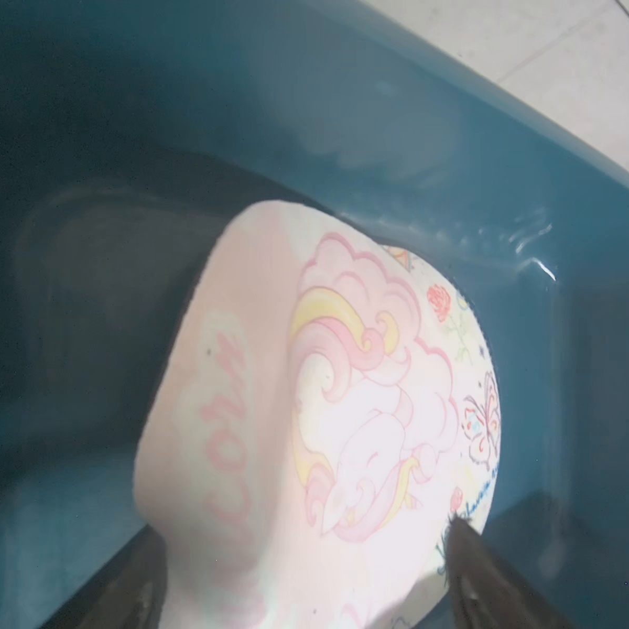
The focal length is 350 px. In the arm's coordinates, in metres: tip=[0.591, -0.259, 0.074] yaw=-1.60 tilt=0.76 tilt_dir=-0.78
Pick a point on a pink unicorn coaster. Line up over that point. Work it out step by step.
Pink unicorn coaster: at (365, 409)
Spot straight below the gripper: (245, 470)
Offset right in the image ≈ 0.047 m
Offset up in the image ≈ 0.020 m
Image right, in the arm's axes = (cos(yaw), sin(yaw)) = (cos(-1.60), sin(-1.60)) = (-0.029, -1.000)
Image up, in the arm's axes = (-sin(yaw), cos(yaw)) = (1.000, -0.029)
Move = offset right × image right + offset up × image up = 0.047 × (-0.029, -1.000) + 0.020 × (1.000, -0.029) = (0.019, -0.048) m
New position = tip + move = (0.591, -0.259) + (0.019, -0.048) = (0.610, -0.307) m
Distance to move = √(0.019² + (-0.048)²) = 0.052 m
Lined up before moving (within 0.02 m)? 0.052 ≥ 0.02, so no
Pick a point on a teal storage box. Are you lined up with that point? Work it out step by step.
Teal storage box: at (610, 228)
Spot straight below the gripper: (245, 470)
Offset right in the image ≈ 0.203 m
Offset up in the image ≈ 0.109 m
Image right, in the arm's axes = (cos(yaw), sin(yaw)) = (cos(-1.60), sin(-1.60)) = (-0.029, -1.000)
Image up, in the arm's axes = (-sin(yaw), cos(yaw)) = (1.000, -0.029)
Move = offset right × image right + offset up × image up = 0.203 × (-0.029, -1.000) + 0.109 × (1.000, -0.029) = (0.103, -0.206) m
New position = tip + move = (0.591, -0.259) + (0.103, -0.206) = (0.694, -0.465) m
Distance to move = √(0.103² + (-0.206)²) = 0.230 m
Lined up (within 0.02 m)? 0.230 ≥ 0.02, so no
